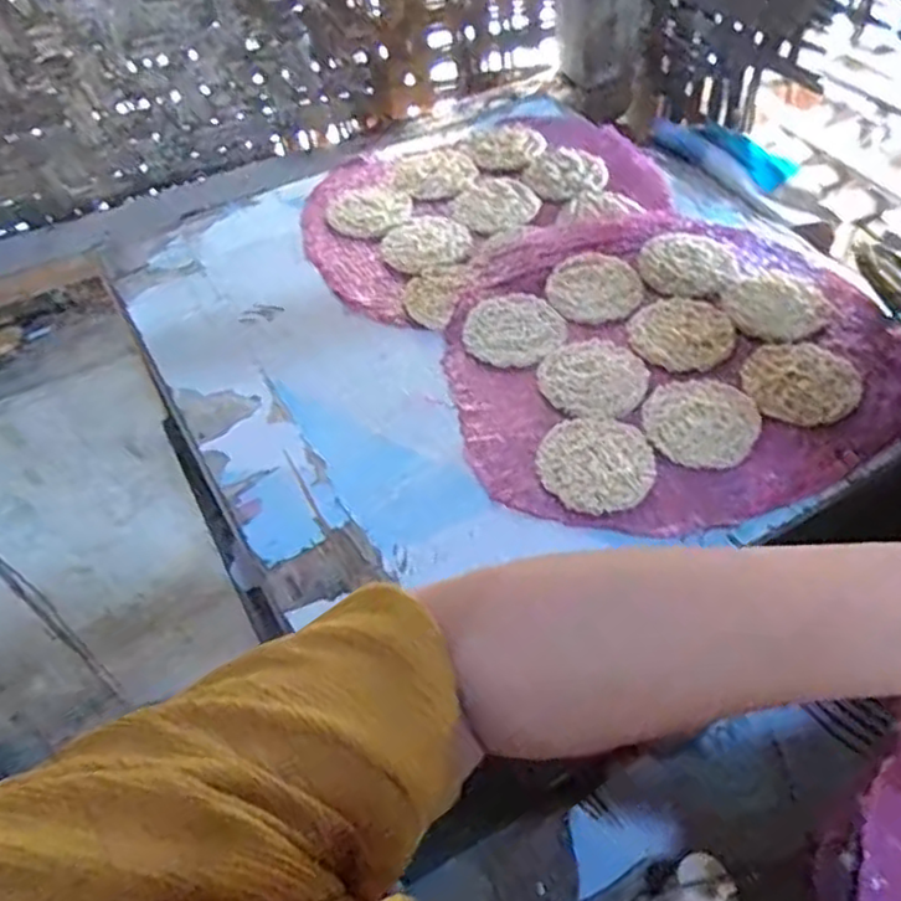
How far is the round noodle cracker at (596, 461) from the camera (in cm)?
56.0
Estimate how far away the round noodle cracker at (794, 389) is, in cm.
59.4
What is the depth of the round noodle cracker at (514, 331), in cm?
66.0
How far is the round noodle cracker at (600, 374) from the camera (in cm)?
61.6
